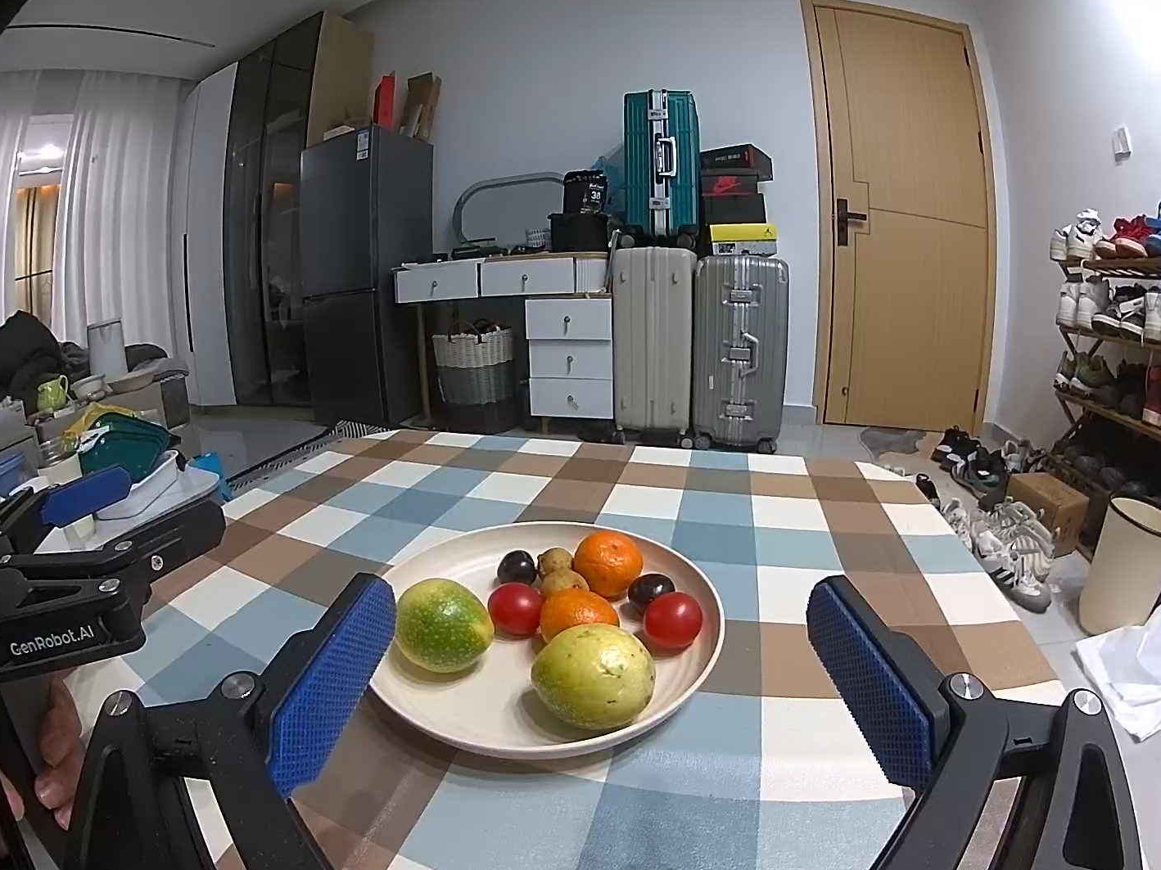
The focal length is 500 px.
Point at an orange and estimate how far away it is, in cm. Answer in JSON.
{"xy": [607, 559], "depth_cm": 32.1}
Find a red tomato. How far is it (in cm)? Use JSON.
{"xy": [517, 603], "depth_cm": 28.6}
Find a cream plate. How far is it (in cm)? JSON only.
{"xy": [489, 710], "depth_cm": 23.1}
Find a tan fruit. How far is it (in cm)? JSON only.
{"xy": [557, 581], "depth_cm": 30.1}
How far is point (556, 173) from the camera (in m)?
2.37
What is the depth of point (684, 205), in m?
2.02
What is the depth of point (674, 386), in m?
2.17
